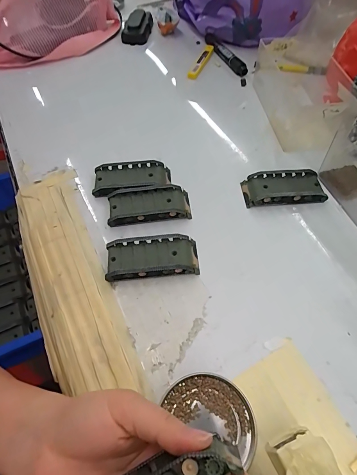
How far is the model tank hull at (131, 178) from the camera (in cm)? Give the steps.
Edge pixels: (92, 189), (170, 174)
True span ~ 10.3 cm
Span in pixels = sqrt((170 - 92)**2 + (189 - 174)**2) = 79 px
Focal length ~ 300 px
Distance from the camera = focal length * true span / span in pixels = 300 * 10.3 / 79 = 39.1 cm
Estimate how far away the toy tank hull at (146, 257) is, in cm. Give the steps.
Edge pixels: (107, 260), (197, 253)
True span ~ 9.8 cm
Span in pixels = sqrt((197 - 107)**2 + (260 - 253)**2) = 90 px
Distance from the camera = focal length * true span / span in pixels = 300 * 9.8 / 90 = 32.7 cm
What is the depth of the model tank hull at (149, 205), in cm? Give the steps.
Edge pixels: (109, 208), (189, 200)
True span ~ 9.7 cm
Span in pixels = sqrt((189 - 109)**2 + (208 - 200)**2) = 80 px
Distance from the camera = focal length * true span / span in pixels = 300 * 9.7 / 80 = 36.4 cm
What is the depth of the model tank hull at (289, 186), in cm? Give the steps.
Edge pixels: (241, 190), (320, 184)
True span ~ 9.9 cm
Span in pixels = sqrt((320 - 241)**2 + (190 - 184)**2) = 79 px
Distance from the camera = focal length * true span / span in pixels = 300 * 9.9 / 79 = 37.6 cm
